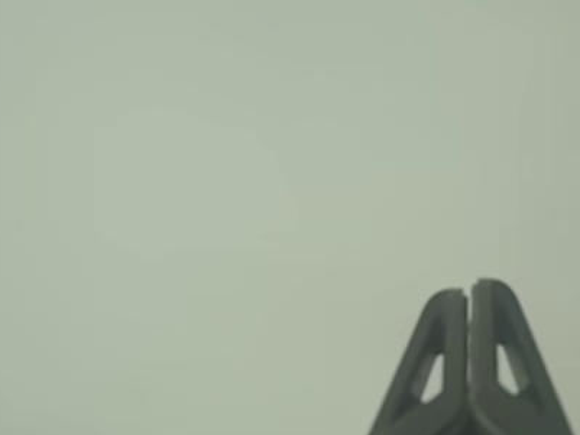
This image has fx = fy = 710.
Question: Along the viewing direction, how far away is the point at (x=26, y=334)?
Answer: About 0.816 m

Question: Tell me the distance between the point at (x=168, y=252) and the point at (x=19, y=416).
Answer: About 0.276 m

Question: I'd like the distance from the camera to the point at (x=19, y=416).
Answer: About 0.864 m

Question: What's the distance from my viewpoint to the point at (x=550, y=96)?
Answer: About 0.646 m

